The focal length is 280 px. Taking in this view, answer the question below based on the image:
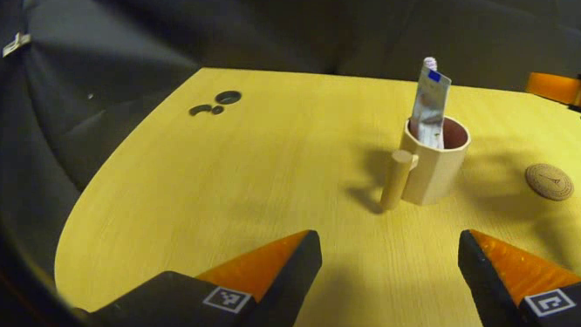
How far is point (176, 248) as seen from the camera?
0.29m

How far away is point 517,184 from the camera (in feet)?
0.98

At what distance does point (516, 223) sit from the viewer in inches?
10.07

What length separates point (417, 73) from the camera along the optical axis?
508 mm

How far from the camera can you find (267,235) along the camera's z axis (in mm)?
303

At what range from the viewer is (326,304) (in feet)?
0.78

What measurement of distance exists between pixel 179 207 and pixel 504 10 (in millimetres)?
647

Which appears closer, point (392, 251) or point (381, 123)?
point (392, 251)

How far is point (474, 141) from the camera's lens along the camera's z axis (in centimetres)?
37.8

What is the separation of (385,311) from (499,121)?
436 mm

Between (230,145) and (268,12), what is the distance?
289 mm

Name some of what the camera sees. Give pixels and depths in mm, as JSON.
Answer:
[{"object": "round coaster", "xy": [549, 181], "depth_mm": 283}, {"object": "toothpaste", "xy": [431, 108], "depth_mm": 245}, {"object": "wooden desktop", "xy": [202, 202], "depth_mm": 342}, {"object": "cup", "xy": [434, 160], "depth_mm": 248}]

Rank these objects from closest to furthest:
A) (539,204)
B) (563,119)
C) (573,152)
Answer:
(539,204)
(573,152)
(563,119)

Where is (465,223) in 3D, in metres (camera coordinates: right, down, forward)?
(0.194, 0.090, 0.275)

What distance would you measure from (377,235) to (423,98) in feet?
0.58

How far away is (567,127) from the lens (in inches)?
14.30

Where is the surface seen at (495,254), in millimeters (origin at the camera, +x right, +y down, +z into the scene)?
(87, 54, 98)

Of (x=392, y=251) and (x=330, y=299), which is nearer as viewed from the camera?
(x=330, y=299)
